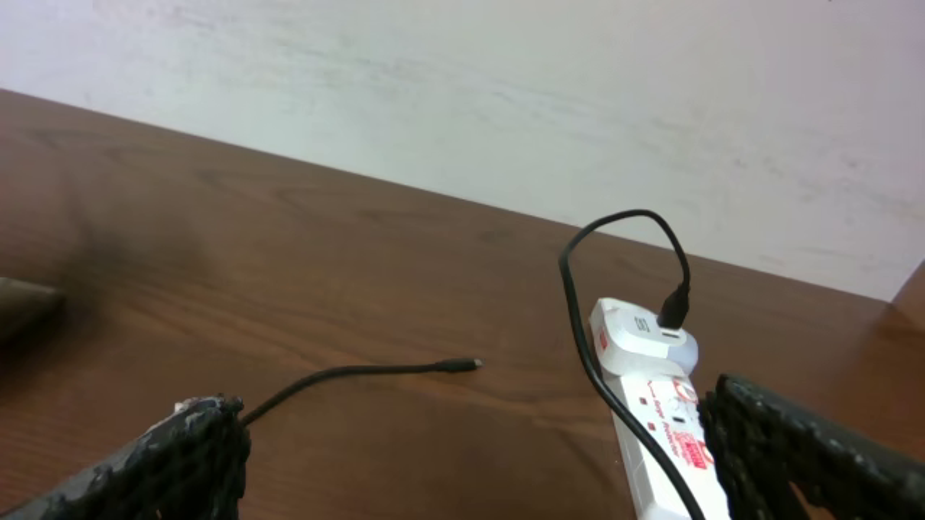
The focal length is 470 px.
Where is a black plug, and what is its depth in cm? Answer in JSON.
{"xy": [675, 305], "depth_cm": 34.9}
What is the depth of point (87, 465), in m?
0.233
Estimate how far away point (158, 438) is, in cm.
7.6
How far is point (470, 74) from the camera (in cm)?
55.2
